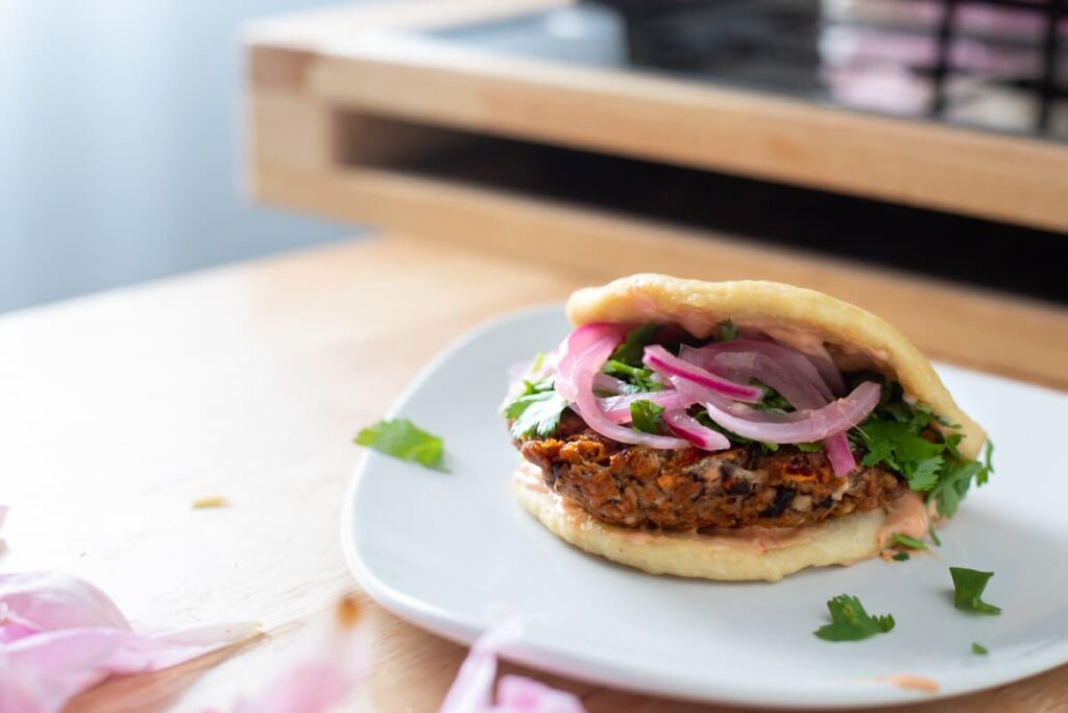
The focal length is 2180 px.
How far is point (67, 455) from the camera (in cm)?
61.7
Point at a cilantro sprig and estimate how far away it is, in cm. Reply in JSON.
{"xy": [919, 449], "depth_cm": 54.3}
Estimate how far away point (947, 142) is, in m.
0.714
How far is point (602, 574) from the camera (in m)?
0.529
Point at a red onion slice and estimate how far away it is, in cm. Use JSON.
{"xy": [797, 420], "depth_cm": 53.5}
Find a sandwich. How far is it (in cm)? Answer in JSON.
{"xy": [737, 429], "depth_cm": 52.7}
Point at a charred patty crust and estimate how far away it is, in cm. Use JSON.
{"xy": [700, 483], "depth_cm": 52.5}
